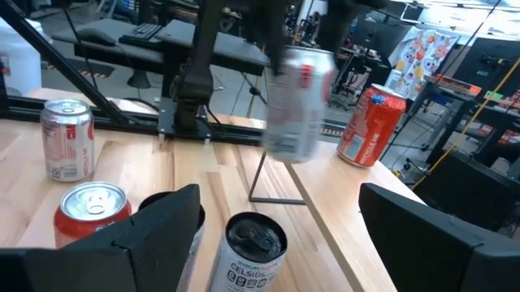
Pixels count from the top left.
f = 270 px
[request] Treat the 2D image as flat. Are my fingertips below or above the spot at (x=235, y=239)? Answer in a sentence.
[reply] The fingertips appear above the spot at (x=235, y=239) in the 2D image.
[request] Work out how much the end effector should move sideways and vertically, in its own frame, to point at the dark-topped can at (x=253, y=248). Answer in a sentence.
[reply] It's 0.6 inches to the left and 3.7 inches down in the gripper's frame.
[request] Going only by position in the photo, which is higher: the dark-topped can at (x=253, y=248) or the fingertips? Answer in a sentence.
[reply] The fingertips are higher in the photo.
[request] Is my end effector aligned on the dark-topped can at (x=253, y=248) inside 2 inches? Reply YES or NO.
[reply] NO
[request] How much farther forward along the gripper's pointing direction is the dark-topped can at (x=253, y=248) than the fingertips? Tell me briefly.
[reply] 2.9 inches more.
